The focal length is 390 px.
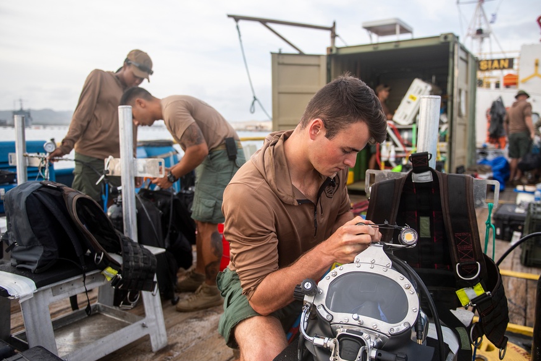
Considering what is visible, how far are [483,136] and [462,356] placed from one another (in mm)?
18000

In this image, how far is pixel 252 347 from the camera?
1356 millimetres

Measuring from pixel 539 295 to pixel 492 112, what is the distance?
29.4 feet

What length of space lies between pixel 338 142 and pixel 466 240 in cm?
60

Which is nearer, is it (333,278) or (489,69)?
(333,278)

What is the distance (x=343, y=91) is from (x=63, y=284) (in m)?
1.54

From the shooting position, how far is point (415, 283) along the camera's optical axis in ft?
3.67

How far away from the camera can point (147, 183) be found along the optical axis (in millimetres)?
3230

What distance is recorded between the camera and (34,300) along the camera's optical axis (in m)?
1.71

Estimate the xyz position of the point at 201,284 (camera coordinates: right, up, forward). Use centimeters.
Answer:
(-55, -82, 304)

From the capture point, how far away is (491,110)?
911 cm

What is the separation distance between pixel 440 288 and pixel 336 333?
76 cm

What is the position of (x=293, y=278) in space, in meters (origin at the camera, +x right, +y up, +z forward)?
(0.08, -0.34, 1.32)

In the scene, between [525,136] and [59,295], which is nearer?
[59,295]

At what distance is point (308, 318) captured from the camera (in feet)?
3.64

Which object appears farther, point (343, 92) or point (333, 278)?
point (343, 92)

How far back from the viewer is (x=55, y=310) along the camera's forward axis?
273 centimetres

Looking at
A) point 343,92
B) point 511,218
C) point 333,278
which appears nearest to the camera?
point 333,278

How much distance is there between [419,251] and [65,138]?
2781mm

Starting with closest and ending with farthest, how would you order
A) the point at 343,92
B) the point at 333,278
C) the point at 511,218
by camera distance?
the point at 333,278 → the point at 343,92 → the point at 511,218

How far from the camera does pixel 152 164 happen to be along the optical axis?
86.6 inches

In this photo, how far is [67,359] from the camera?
1828mm

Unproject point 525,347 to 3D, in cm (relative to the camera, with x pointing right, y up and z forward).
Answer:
(145, -95, 217)
